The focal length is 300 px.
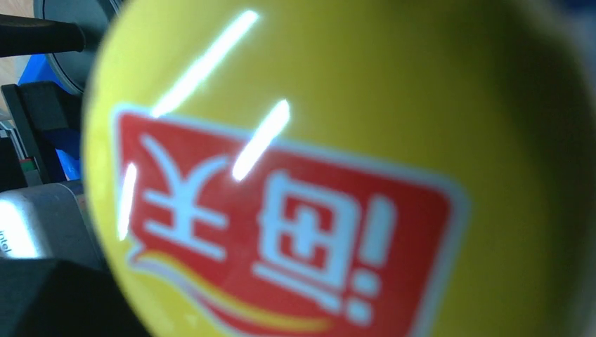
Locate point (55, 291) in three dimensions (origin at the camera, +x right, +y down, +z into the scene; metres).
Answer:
(-0.026, 0.014, 0.033)

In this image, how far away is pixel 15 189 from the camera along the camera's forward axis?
80mm

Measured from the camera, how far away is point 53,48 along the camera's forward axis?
0.399 ft

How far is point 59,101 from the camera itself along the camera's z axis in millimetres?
128

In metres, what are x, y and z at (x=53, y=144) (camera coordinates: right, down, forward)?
(-0.107, -0.010, 0.132)

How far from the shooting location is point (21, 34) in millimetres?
110

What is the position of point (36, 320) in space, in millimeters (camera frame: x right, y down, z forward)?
(-26, 16, 31)

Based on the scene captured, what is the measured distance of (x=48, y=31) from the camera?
118mm

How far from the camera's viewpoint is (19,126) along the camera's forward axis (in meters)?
0.119

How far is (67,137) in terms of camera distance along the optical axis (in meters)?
0.136

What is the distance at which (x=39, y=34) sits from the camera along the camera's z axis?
11.5cm

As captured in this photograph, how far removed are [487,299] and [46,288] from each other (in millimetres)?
47

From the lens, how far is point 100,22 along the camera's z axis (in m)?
0.124
